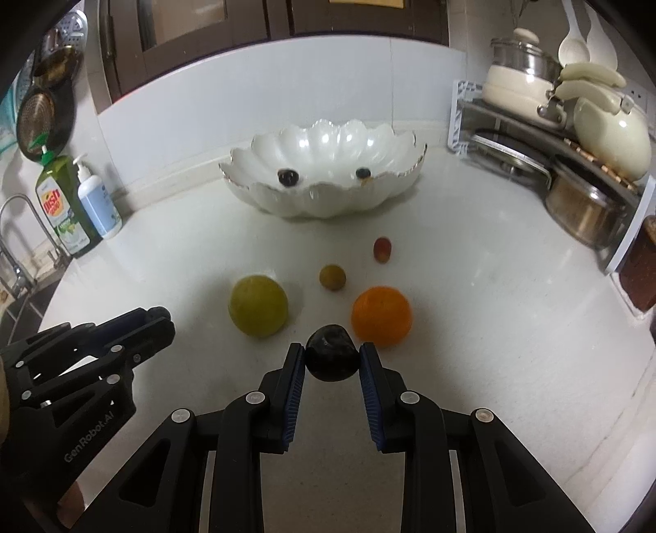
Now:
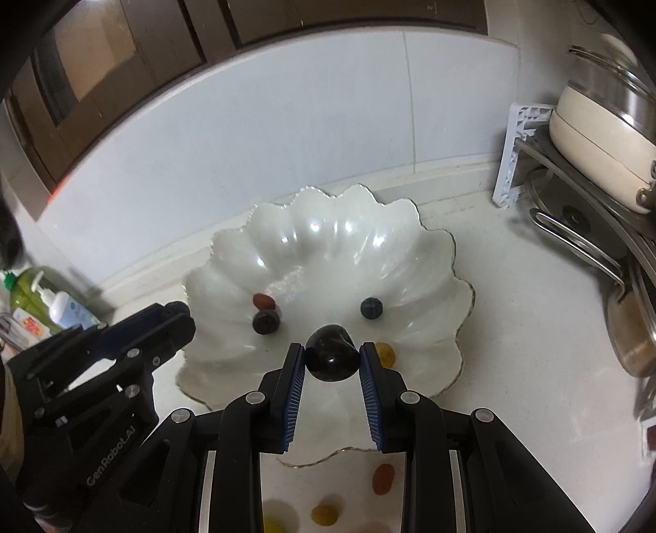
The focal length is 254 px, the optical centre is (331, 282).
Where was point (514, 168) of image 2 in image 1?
[460, 122]
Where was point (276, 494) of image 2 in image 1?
[282, 276]
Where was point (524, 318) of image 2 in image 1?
[473, 193]
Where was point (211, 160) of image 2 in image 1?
[264, 91]
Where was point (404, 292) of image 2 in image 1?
[385, 167]
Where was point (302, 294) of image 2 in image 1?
[313, 173]
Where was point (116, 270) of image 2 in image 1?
[152, 169]
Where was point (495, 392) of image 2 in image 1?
[458, 218]
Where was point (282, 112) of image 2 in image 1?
[315, 72]
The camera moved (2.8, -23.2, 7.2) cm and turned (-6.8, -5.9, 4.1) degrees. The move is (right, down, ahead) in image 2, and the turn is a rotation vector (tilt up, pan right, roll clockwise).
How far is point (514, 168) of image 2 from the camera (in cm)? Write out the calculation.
Match in image 1: (460, 122)
Lens distortion: too large to triangulate
Estimated depth ~ 24.4 cm
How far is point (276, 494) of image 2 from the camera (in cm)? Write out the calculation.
Match in image 1: (282, 276)
Lens distortion: too large to triangulate
Estimated depth ~ 17.3 cm
